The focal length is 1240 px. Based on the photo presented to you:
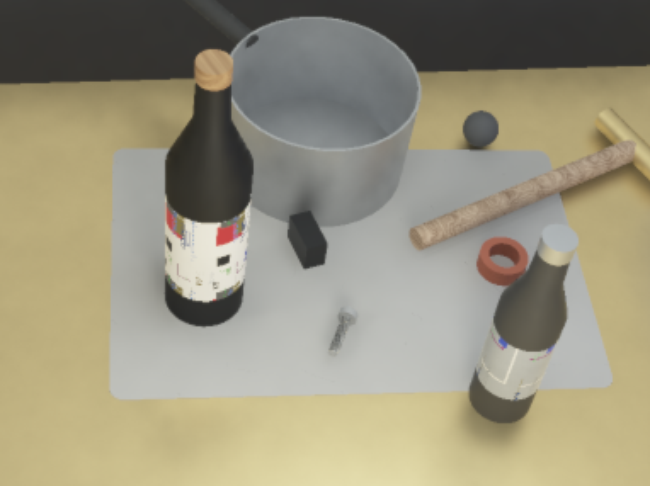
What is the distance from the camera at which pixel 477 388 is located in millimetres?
1141

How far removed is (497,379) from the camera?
3.629 feet

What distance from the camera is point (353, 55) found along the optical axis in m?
1.35

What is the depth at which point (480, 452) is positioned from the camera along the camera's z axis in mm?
1130

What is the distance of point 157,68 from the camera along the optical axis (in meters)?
1.70

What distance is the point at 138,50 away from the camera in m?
1.67

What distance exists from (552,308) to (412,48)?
2.562ft

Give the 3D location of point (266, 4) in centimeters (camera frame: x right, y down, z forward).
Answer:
(-7.7, -31.4, 164.1)

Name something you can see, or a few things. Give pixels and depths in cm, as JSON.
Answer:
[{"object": "pot", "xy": [312, 106], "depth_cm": 139.7}, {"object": "block", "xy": [307, 240], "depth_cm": 122.9}, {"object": "bottle", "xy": [524, 332], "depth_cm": 104.7}, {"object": "ball", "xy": [480, 128], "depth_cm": 135.8}]

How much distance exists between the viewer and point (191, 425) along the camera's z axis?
1.12m

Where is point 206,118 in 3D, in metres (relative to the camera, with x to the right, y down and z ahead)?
(-0.096, -0.101, 1.011)

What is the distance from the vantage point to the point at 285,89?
1388 mm

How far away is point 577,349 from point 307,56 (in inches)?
17.02

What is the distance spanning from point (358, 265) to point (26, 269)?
1.076 ft

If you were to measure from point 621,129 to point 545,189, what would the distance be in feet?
0.45
